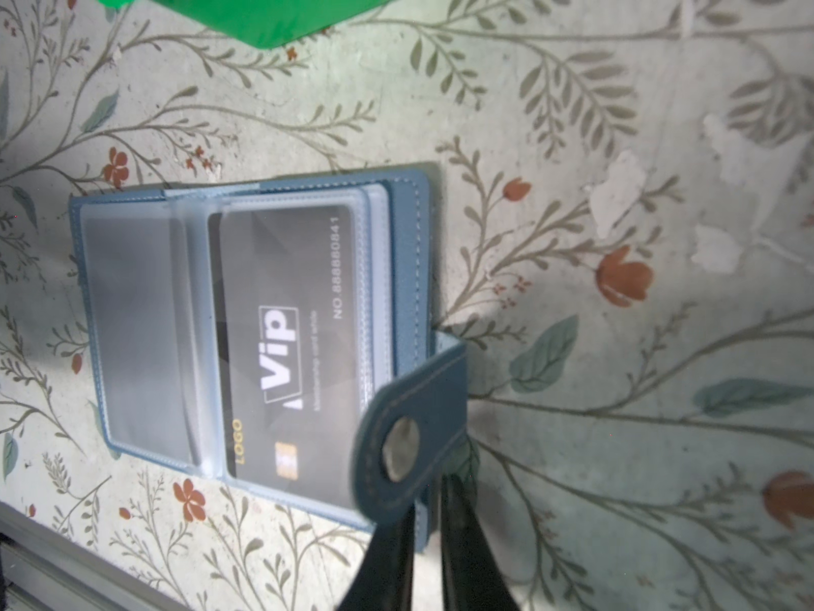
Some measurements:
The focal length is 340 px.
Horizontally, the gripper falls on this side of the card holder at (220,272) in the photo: right
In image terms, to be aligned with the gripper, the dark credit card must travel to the right.
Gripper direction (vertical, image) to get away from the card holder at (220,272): down.
